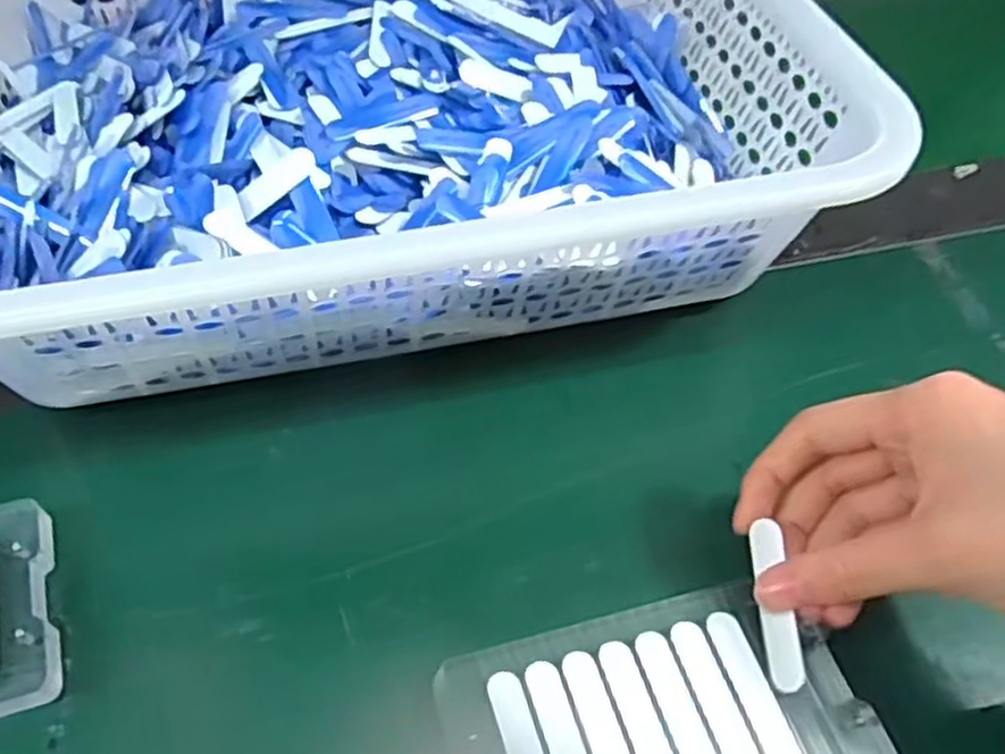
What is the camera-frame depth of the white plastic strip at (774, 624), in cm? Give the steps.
Edge pixels: (760, 518), (791, 695)
True size across the view ~ 5.5 cm
Apparent size = sqrt((791 - 760)**2 + (695 - 518)**2) = 180 px
Focal length ~ 790 px
Distance = focal length * true size / apparent size = 790 * 5.5 / 180 = 24.1 cm
